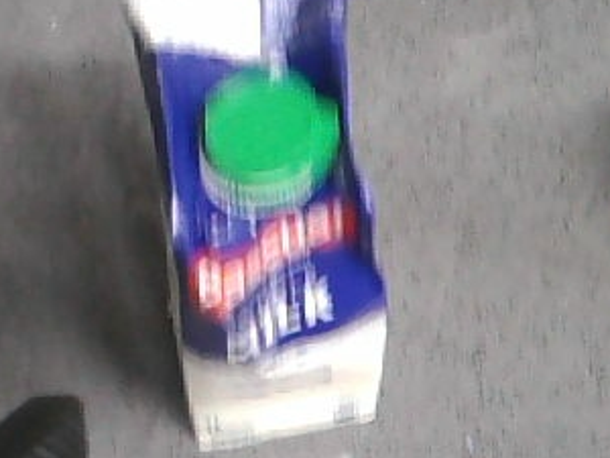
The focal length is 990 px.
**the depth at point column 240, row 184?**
The camera is 27.3 cm from point column 240, row 184.

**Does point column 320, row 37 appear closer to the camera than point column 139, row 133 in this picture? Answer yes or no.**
yes

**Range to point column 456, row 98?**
Roughly 51.4 cm from the viewpoint.

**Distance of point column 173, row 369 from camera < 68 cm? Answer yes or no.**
yes

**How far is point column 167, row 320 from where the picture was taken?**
45.1 cm or so.

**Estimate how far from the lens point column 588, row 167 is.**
That's 49.2 cm.

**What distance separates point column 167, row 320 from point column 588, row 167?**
Roughly 21.9 cm in a straight line.

